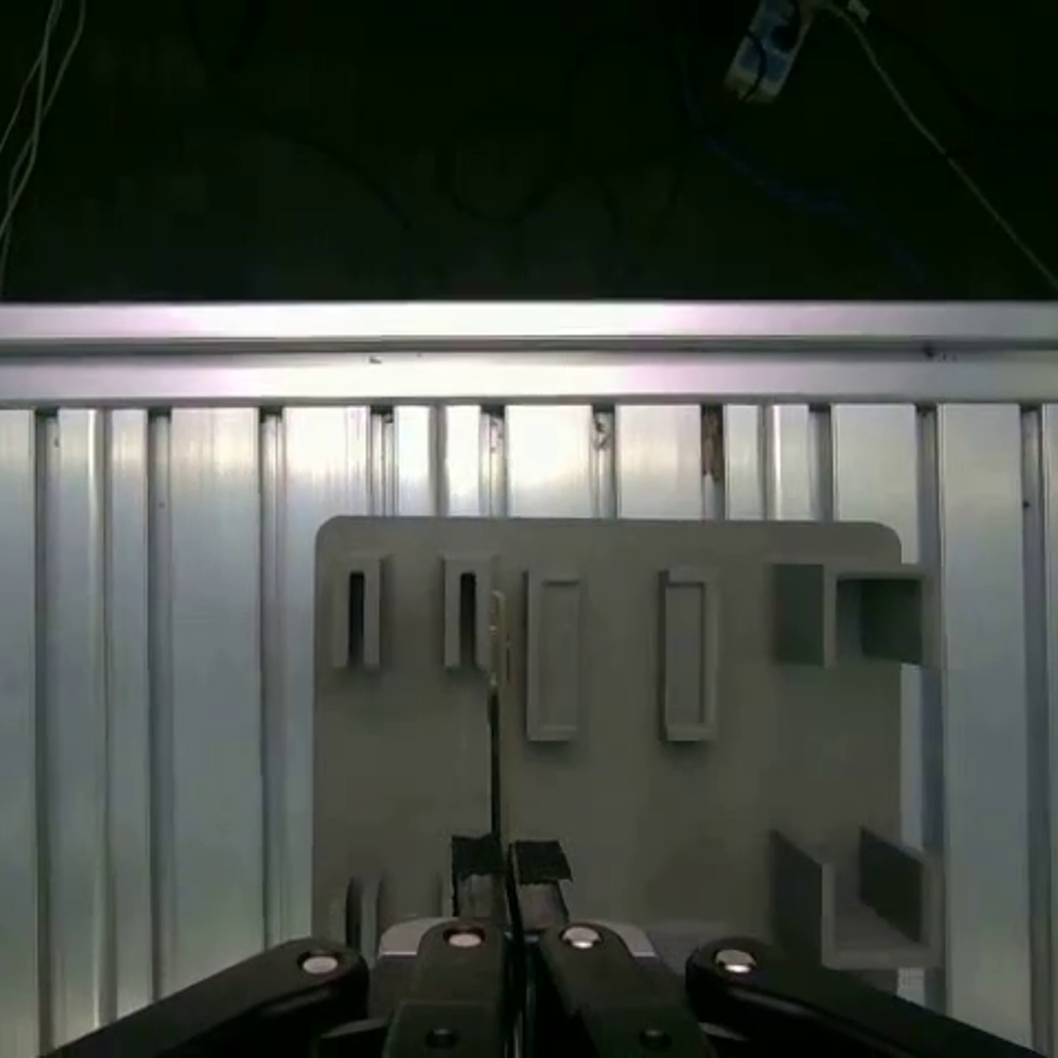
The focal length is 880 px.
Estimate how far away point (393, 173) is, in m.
1.142
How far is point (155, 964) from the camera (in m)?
0.308
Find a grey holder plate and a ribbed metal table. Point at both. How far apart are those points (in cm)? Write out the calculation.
Grey holder plate: pixel (627, 792), depth: about 30.4 cm
Ribbed metal table: pixel (78, 662), depth: about 30.9 cm
Offset across the image: about 19.9 cm
Depth offset = 30.9 - 30.4 = 0.5 cm
Distance = sqrt(offset across the image^2 + depth offset^2) = sqrt(19.9^2 + 0.5^2) = 19.9 cm
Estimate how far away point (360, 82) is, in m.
1.144
